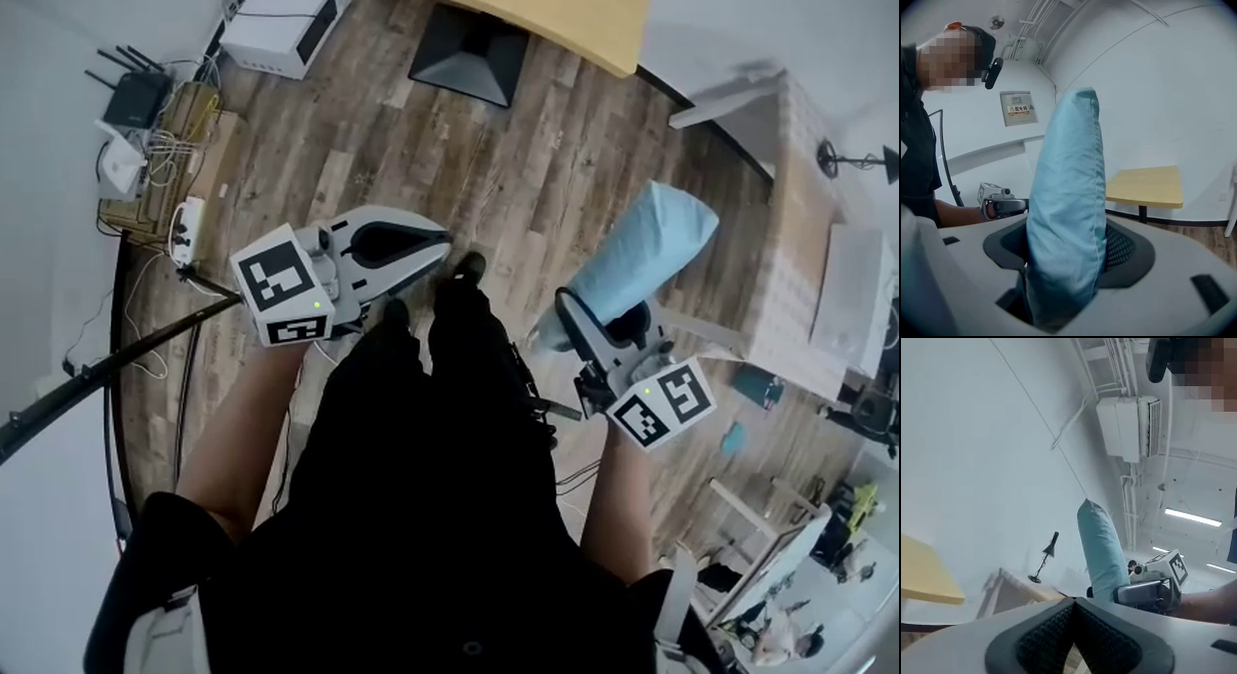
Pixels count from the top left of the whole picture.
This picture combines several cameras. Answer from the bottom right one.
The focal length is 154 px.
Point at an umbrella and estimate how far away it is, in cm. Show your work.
Location: (1102, 543)
Endpoints: (1084, 553), (1120, 545)
Size in the image = √((1120 − 1084)² + (553 − 545)²) = 37 px
Real size ≈ 6.2 cm
Depth = focal length × real size / size in the image = 154 × 6.2 / 37 = 25.8 cm
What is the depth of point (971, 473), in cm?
95.1
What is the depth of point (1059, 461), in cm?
173.7
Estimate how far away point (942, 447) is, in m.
0.74
